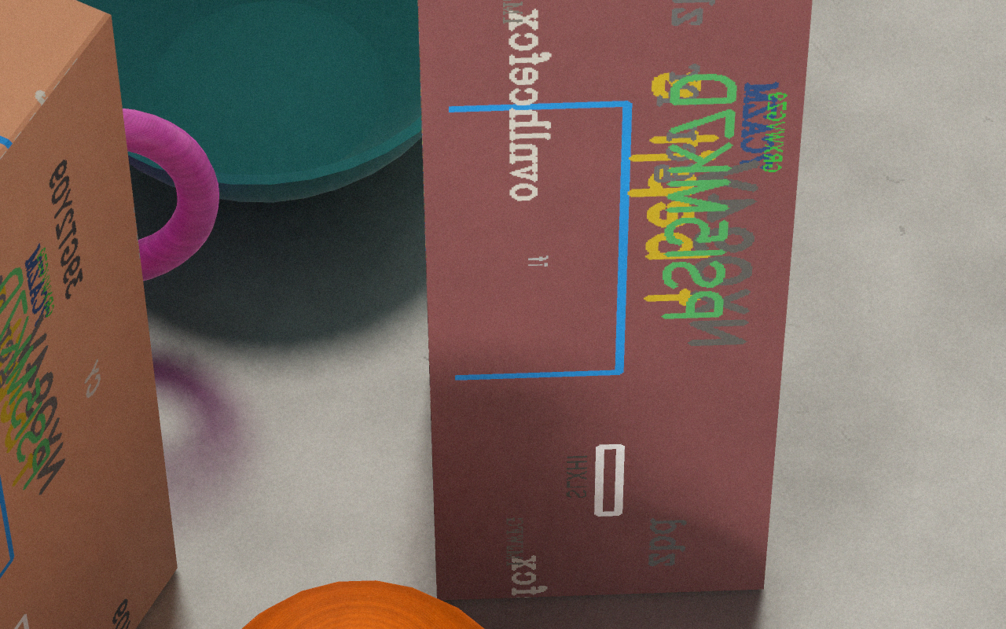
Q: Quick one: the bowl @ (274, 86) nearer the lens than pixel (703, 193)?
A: no
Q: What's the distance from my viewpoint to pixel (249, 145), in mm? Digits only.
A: 1081
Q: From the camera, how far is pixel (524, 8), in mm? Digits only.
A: 834
